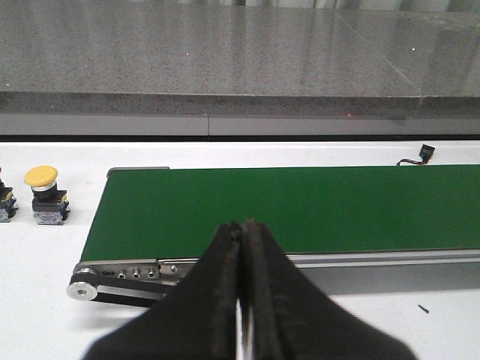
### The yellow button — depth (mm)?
roughly 460 millimetres

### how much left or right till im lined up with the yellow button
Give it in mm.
left by 240 millimetres

